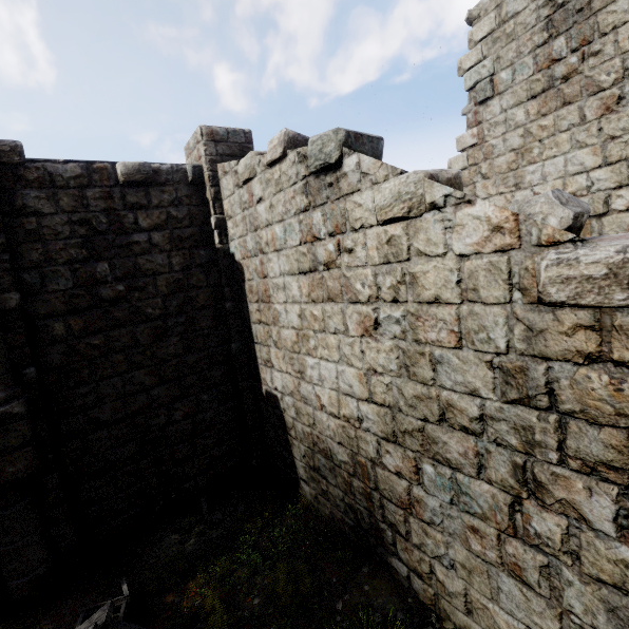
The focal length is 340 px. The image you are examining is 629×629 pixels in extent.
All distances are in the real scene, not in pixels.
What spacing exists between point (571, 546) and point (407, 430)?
177cm

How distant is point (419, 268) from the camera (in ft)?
12.1

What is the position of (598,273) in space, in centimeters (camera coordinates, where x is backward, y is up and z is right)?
(-243, 30, 205)

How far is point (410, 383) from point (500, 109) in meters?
6.76

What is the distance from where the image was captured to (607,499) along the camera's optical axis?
2.73 metres

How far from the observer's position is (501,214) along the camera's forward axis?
2921 millimetres

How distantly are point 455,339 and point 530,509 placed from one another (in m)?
1.71

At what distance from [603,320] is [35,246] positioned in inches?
325

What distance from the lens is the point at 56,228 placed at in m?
6.35

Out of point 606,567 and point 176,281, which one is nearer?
point 606,567

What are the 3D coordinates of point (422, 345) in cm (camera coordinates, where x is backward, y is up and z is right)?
(-387, -35, 124)

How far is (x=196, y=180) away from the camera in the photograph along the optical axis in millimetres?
7624

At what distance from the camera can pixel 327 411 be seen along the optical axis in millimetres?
5725

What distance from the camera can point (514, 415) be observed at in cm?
318

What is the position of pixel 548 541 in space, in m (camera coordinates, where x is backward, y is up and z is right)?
(-3.18, -2.10, 2.16)

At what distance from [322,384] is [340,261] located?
2.18m

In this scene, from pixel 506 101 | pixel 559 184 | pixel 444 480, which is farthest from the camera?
pixel 506 101

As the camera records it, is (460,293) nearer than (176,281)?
Yes

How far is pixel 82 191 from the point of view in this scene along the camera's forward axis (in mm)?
6551

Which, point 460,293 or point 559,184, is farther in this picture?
point 559,184

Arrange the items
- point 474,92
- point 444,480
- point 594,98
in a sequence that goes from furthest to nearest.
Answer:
point 474,92 → point 594,98 → point 444,480

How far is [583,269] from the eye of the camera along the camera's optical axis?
2.49 m

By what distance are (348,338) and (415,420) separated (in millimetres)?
1407
